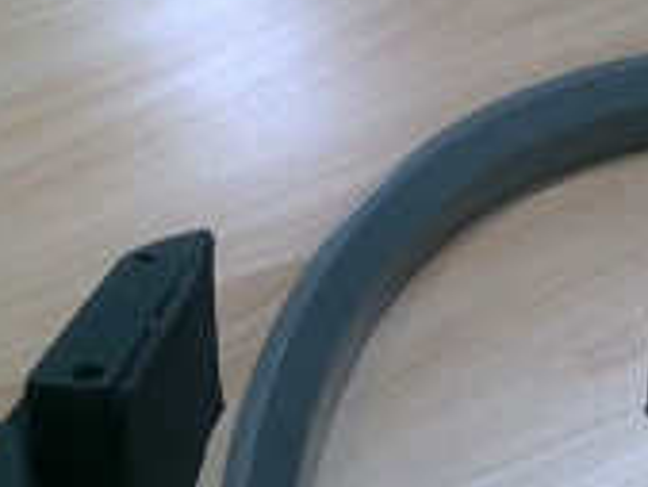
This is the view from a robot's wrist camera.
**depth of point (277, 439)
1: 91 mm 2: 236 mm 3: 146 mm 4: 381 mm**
3

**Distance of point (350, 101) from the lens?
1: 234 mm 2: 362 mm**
1

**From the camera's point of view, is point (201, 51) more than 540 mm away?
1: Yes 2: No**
2

